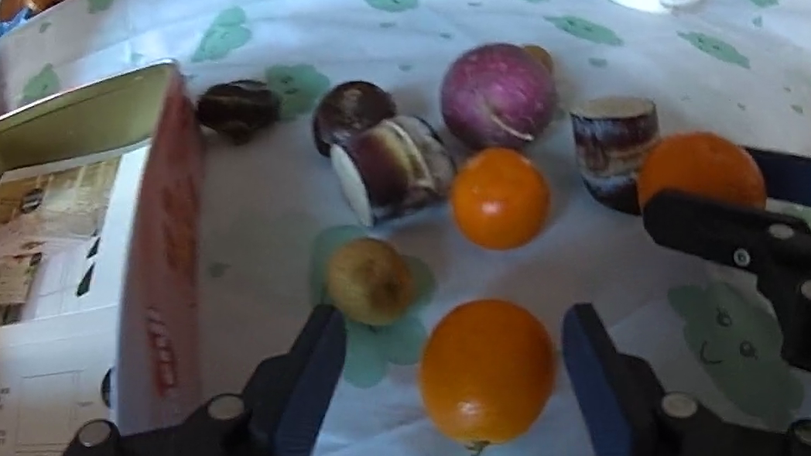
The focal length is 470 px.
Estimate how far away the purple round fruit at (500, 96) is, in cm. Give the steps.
Real span ≈ 5.3 cm
Edges: (439, 99), (558, 95)
Span in the image = √((558 - 439)² + (99 - 95)²) = 119 px
Depth = focal length · real span / span in the image = 470 · 5.3 / 119 = 20.9 cm
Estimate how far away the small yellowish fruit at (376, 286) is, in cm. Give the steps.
Real span ≈ 2.9 cm
Edges: (336, 249), (404, 313)
Span in the image = √((404 - 336)² + (313 - 249)²) = 93 px
Depth = focal length · real span / span in the image = 470 · 2.9 / 93 = 14.7 cm
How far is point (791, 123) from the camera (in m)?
0.258
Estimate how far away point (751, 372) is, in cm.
13.1
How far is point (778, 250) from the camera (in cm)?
9.6
